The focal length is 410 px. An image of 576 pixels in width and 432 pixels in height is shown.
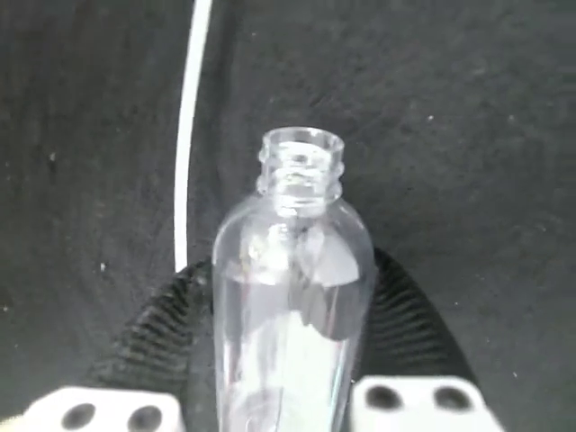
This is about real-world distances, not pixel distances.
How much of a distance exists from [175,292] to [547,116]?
0.353 ft

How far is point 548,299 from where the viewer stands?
0.136m

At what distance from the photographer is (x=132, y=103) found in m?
0.111

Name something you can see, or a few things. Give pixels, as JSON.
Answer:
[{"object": "bottle", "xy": [301, 185]}]

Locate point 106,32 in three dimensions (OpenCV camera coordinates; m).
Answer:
(-0.044, -0.045, 0.103)

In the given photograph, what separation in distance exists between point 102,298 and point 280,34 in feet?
0.347

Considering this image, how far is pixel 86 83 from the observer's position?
0.359 feet

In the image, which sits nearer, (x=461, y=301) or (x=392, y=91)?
(x=392, y=91)

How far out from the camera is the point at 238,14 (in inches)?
3.94

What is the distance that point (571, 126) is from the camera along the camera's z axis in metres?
0.109

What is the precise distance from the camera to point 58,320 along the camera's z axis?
0.489ft

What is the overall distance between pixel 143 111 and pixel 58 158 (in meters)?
0.031

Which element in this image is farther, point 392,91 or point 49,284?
point 49,284

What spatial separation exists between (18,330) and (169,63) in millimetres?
117

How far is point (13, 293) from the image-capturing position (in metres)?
0.144

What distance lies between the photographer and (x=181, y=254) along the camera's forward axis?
134 millimetres

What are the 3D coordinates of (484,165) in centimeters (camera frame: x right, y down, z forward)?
(5.7, -1.3, 11.5)

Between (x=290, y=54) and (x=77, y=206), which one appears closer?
(x=290, y=54)
